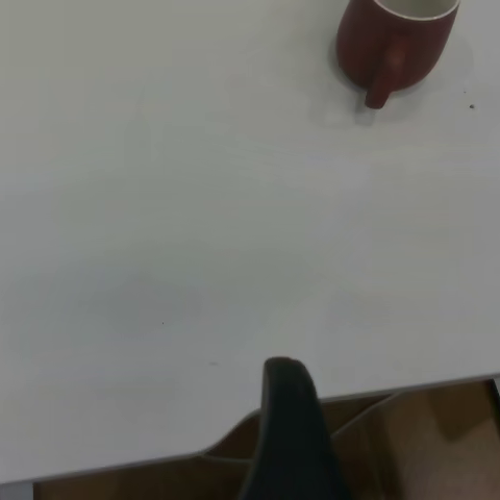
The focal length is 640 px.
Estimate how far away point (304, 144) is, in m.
0.553
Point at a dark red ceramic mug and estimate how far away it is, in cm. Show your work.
Pixel: (391, 41)
Edge pixels: (338, 54), (440, 54)
Size in pixels = 440 - 338 = 102 px
Physical size ~ 8.5 cm
Depth = focal length * physical size / size in pixels = 640 * 8.5 / 102 = 53.3 cm
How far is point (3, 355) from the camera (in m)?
0.467
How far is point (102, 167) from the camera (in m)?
0.538
